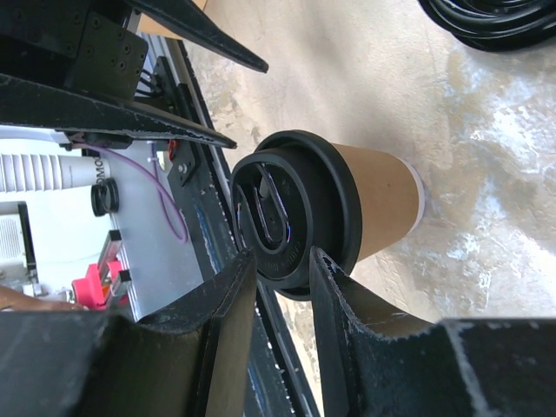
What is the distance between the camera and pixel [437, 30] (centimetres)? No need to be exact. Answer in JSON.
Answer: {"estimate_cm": 21}
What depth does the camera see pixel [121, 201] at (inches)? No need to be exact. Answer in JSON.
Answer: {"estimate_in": 33}
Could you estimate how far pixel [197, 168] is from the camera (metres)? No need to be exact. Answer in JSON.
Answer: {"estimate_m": 0.48}
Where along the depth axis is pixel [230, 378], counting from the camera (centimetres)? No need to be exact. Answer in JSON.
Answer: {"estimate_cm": 8}
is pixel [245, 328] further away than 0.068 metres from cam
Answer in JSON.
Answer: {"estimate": true}
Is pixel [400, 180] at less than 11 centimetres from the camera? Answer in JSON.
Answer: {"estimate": false}
